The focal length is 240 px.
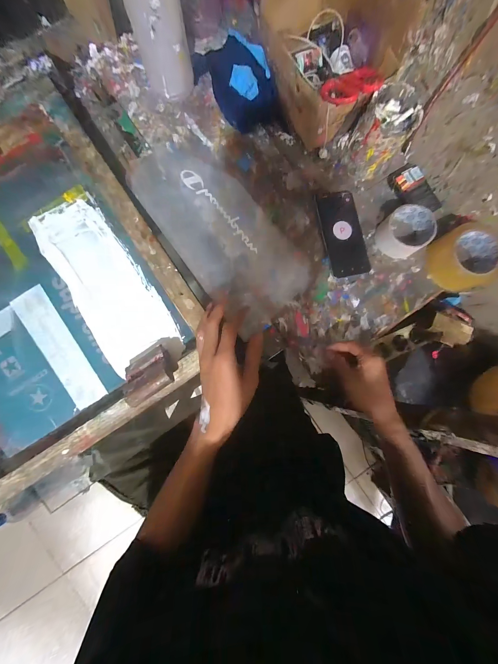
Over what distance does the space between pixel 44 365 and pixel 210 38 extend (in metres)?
0.700

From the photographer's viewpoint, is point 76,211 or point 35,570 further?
point 35,570

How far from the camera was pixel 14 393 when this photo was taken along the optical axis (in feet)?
1.412

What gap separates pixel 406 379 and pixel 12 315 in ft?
2.706

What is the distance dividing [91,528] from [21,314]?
1.317 m

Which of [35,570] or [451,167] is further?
[35,570]

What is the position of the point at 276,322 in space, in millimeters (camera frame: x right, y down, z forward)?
(50, -17, 445)

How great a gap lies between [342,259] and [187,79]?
431mm

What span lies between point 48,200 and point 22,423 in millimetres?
404

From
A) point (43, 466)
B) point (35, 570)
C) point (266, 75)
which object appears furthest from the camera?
point (35, 570)

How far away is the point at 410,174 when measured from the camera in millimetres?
451

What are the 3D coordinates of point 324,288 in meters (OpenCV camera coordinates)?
(0.141, -0.081, 0.452)

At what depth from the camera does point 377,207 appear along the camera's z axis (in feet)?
1.536

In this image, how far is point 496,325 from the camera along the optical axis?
0.535 m

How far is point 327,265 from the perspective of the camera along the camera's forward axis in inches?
17.85

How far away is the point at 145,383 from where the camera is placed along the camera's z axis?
1.218 ft

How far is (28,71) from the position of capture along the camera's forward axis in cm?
40.5

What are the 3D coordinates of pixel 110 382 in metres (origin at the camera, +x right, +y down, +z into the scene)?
(-0.248, 0.091, 0.436)

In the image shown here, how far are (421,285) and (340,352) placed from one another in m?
0.217

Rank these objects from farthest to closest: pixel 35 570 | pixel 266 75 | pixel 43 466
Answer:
1. pixel 35 570
2. pixel 266 75
3. pixel 43 466

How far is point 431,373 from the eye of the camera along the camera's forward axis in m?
0.569

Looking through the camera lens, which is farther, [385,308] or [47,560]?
[47,560]

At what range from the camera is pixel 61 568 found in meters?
1.078
